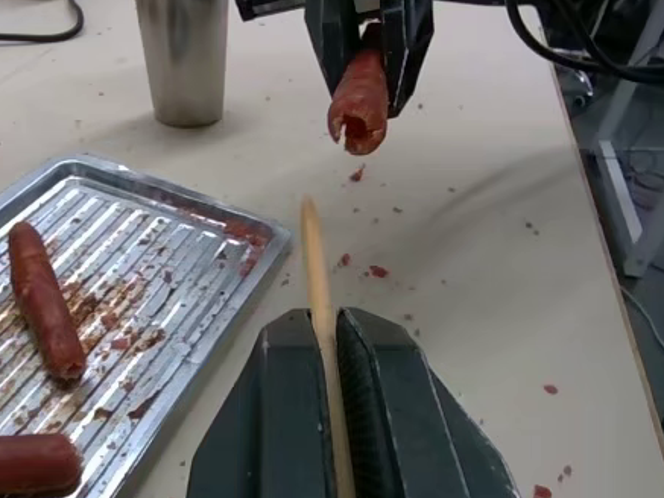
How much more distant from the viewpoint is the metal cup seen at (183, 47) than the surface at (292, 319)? 28.8 cm
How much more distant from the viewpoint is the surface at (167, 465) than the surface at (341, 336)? 10.8 cm
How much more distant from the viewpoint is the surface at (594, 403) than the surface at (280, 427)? 18.1 cm
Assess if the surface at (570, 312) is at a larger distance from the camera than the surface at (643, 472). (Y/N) Y
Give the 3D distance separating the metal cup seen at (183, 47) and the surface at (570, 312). 27.3 cm
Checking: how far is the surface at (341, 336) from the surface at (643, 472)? 18.8 cm
